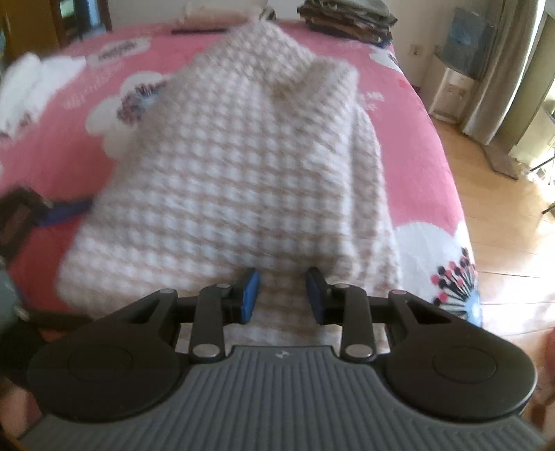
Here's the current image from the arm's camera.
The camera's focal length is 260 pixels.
Q: Give me the depth of the spot at pixel (148, 307). Reply in plain English.
A: Measured from the camera, the spot at pixel (148, 307) is 0.074 meters away.
Q: Give me the depth of the spot at pixel (453, 72). Reply in plain English.
A: The distance from the camera to the spot at pixel (453, 72) is 1.015 meters.
Q: farther from camera: the spot at pixel (482, 226) or the spot at pixel (435, 213)? Reply in plain English.
A: In terms of distance to the camera, between the spot at pixel (482, 226) and the spot at pixel (435, 213) the larger belongs to the spot at pixel (482, 226).
Q: what depth is the spot at pixel (328, 188) at
Reply in plain English.
A: The spot at pixel (328, 188) lies at roughly 0.132 meters from the camera.
Q: distance from the spot at pixel (482, 226) to the spot at pixel (202, 104)? Reply in plain English.
A: The spot at pixel (482, 226) and the spot at pixel (202, 104) sit about 1.181 meters from each other.
Q: How far apart, point to point, are the spot at pixel (435, 213) and the spot at pixel (393, 105)? Reply in plain English.
A: As the crow flies, the spot at pixel (435, 213) to the spot at pixel (393, 105) is 0.212 meters.
